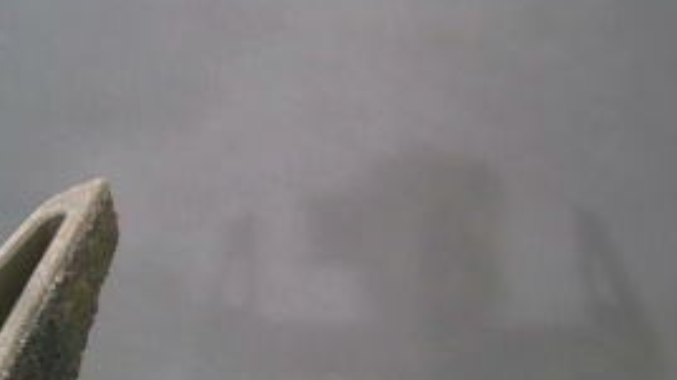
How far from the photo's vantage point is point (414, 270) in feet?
0.79

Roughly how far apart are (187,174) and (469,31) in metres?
0.10

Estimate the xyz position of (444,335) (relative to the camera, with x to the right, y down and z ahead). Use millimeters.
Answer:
(30, 42, 232)

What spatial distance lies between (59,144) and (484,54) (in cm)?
14.3

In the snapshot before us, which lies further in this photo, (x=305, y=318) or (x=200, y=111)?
(x=200, y=111)

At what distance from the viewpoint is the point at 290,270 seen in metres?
0.24

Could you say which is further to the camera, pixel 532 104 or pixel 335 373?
pixel 532 104

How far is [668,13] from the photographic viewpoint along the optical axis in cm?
27.6

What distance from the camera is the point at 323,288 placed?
24.2 cm

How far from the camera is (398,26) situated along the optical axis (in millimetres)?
281

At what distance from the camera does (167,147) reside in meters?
0.27

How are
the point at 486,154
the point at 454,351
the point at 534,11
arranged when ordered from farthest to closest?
1. the point at 534,11
2. the point at 486,154
3. the point at 454,351

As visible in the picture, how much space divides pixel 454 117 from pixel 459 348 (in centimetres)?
7.6

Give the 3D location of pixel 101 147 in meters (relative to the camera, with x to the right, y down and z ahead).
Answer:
(-0.077, -0.014, 0.269)

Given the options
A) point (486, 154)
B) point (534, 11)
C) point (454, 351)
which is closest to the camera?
point (454, 351)

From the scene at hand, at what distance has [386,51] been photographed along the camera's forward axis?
277 mm

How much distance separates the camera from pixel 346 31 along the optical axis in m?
0.28

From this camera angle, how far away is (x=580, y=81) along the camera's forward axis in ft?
0.88

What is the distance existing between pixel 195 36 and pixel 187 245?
0.08 meters

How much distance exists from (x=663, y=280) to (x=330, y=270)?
0.10m

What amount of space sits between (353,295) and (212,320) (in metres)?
0.04

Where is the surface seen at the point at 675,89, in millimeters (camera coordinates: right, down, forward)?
(108, -32, 263)
